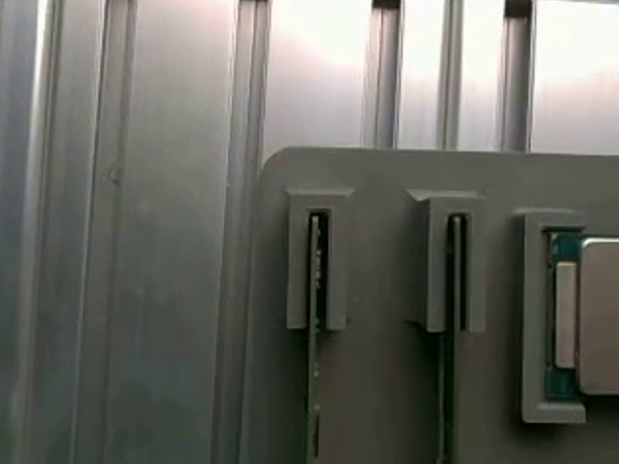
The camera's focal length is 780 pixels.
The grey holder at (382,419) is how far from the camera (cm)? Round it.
Approx. 22 cm
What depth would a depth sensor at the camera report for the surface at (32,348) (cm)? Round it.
Approx. 23 cm
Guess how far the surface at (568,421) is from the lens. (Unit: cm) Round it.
Approx. 21 cm
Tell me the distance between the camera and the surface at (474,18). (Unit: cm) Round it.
Approx. 23 cm
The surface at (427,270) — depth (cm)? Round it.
Approx. 20 cm
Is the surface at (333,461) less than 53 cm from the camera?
Yes
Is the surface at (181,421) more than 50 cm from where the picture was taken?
No
